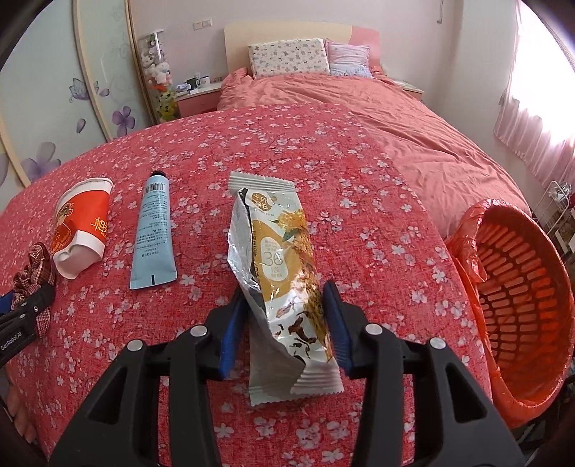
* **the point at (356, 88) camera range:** 50 inches.
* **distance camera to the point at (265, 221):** 4 inches.
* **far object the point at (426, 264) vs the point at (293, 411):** The point at (426, 264).
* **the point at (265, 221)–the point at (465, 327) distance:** 6 inches.
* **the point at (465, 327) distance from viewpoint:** 4 inches.
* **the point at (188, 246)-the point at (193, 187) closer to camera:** The point at (188, 246).
